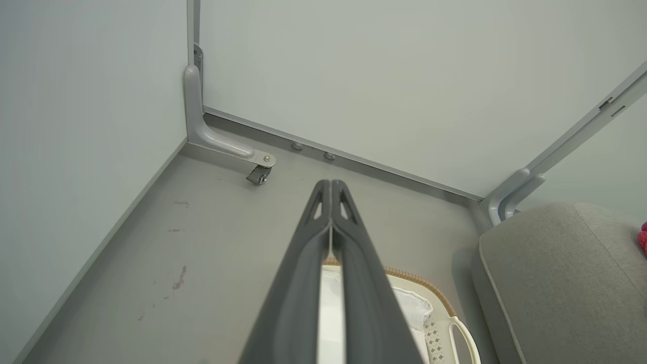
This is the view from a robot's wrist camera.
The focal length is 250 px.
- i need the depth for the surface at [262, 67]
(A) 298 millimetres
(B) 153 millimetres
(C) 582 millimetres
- C
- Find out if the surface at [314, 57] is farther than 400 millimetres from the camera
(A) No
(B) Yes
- B
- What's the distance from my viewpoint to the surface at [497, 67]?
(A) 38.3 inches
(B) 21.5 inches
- B
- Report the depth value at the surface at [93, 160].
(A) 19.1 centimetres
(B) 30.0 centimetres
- B
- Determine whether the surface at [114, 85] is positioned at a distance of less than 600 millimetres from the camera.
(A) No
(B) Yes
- B
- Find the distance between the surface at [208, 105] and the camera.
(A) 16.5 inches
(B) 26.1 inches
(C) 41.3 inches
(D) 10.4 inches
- B
